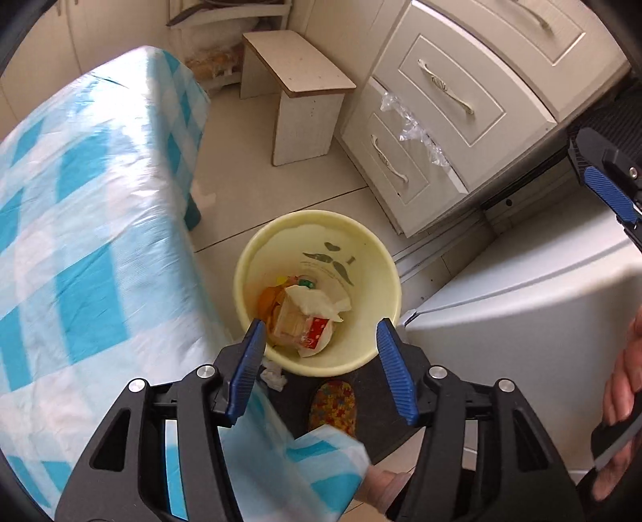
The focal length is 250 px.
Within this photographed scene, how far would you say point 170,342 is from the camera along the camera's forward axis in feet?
0.312

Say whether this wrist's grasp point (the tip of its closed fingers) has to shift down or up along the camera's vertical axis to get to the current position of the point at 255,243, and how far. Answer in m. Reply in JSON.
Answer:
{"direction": "up", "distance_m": 0.057}

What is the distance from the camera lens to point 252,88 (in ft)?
2.160

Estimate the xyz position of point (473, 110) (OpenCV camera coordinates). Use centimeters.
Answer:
(24.5, -23.9, 28.2)

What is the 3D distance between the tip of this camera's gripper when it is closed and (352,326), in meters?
0.302

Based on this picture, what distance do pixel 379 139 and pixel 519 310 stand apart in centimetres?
44.5

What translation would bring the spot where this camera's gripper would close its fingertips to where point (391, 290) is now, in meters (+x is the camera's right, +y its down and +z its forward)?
(0.099, 0.006, 0.199)

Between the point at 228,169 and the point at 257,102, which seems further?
the point at 257,102

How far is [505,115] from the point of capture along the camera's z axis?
23.9 cm

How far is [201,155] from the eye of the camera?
1.930 ft

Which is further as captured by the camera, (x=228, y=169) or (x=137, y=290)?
(x=228, y=169)

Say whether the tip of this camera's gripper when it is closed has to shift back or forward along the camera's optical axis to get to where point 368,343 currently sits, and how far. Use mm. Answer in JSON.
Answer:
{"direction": "forward", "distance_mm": 190}

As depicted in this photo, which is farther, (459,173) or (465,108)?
(459,173)

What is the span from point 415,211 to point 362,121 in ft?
0.809

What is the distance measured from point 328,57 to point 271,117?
10.79 inches

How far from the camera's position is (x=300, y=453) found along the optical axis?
0.222 m

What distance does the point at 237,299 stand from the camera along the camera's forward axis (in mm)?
269

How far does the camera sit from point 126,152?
11.7 cm

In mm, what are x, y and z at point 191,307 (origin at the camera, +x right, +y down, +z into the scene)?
(-62, 22, 107)

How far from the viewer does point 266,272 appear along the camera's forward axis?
0.403 m

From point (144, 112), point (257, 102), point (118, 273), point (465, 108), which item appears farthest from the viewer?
point (257, 102)

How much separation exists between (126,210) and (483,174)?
0.458 meters

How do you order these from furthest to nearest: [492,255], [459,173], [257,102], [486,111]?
[257,102]
[492,255]
[459,173]
[486,111]

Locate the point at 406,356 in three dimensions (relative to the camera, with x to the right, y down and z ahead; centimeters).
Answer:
(3.3, 3.6, 8.5)

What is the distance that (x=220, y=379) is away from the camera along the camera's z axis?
0.074 meters

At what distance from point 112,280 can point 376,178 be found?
58.0 cm

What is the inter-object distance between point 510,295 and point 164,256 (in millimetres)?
387
